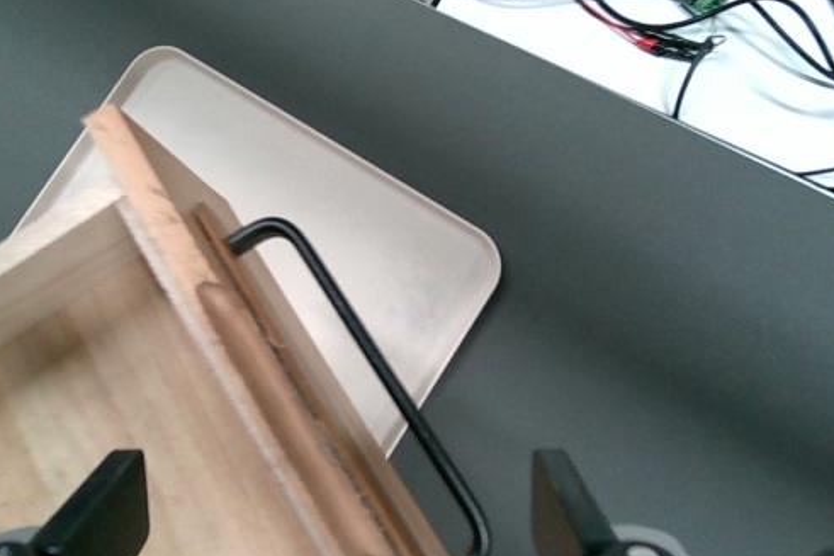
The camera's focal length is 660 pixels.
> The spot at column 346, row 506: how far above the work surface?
roughly 13.8 inches
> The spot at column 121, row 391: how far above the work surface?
roughly 11.3 inches
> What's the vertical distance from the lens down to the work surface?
roughly 20.9 inches
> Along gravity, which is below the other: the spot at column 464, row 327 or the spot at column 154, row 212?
the spot at column 464, row 327
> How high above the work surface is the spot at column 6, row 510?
roughly 11.2 inches
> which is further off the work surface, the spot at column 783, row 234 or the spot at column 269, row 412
the spot at column 269, row 412
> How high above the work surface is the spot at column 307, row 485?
roughly 13.9 inches
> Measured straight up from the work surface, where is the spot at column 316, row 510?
roughly 14.1 inches
